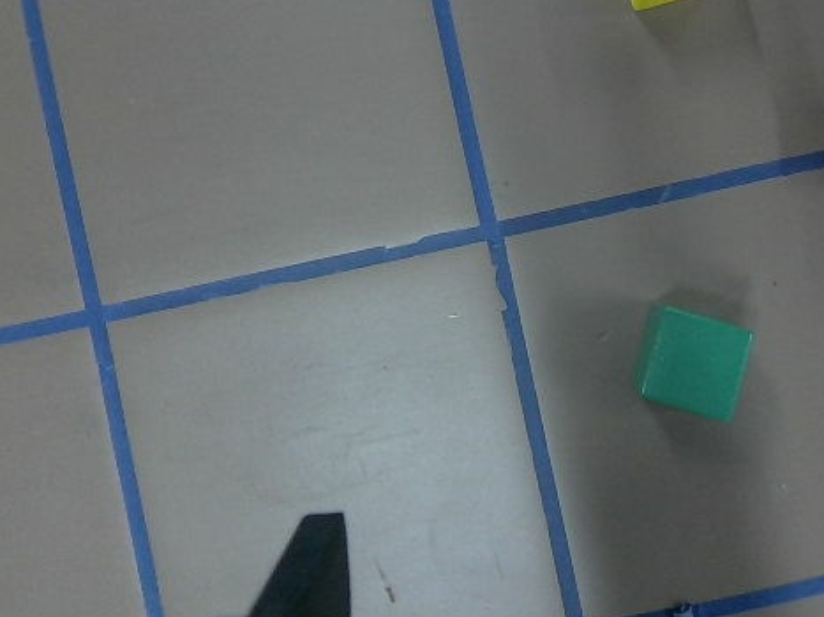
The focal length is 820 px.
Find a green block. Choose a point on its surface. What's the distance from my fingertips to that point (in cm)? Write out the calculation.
Where the fingertips would meet: pixel (590, 527), depth ≈ 16.0 cm
Green block: pixel (692, 355), depth ≈ 42.1 cm
Forward = object depth - fingertip depth = 42.1 - 16.0 = 26.1 cm
Right of the fingertips ≈ 7.3 cm
Down from the fingertips ≈ 0.5 cm
Straight-line distance = √(forward² + right² + down²) = √(26.1² + 7.3² + 0.5²) = 27.1 cm
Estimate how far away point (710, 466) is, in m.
0.471
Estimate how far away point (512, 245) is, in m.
0.475
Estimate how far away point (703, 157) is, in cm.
47.4
